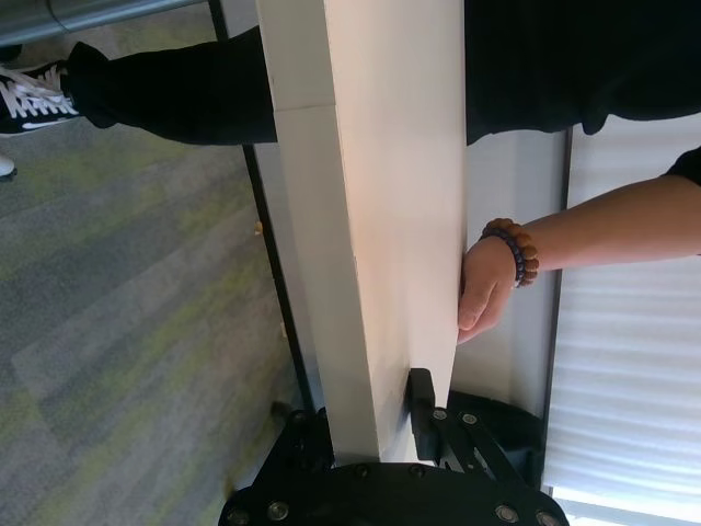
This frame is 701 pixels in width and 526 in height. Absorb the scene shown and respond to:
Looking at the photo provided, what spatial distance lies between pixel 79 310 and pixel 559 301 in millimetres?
1313

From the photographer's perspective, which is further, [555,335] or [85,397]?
[555,335]

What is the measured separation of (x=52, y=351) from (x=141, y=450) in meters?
0.367

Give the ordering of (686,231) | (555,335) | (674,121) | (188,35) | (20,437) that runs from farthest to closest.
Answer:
1. (555,335)
2. (188,35)
3. (674,121)
4. (20,437)
5. (686,231)

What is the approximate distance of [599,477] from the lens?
5.347 ft

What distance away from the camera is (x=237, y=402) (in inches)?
56.48

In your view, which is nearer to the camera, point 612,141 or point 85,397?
point 85,397

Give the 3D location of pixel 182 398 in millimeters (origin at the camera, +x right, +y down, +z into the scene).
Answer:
(-463, 366, 1185)

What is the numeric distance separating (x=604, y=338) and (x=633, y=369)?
0.509ft

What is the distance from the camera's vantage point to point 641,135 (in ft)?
3.587

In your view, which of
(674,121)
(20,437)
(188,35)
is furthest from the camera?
(188,35)

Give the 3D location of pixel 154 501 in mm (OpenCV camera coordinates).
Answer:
(-499, 602, 1093)

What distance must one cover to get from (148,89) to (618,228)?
0.671 metres

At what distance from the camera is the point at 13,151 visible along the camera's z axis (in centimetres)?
76.4

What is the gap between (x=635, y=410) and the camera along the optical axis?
57.37 inches

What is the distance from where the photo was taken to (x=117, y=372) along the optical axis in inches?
38.63

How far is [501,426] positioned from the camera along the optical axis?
5.010ft

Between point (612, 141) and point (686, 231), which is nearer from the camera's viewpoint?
point (686, 231)

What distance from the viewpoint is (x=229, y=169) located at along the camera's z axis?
1373 millimetres

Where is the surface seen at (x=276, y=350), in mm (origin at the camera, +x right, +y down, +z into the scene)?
(-286, 328, 1677)

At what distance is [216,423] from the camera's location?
1328 millimetres

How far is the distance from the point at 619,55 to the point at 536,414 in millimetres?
1433

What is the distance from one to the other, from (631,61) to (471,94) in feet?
0.551
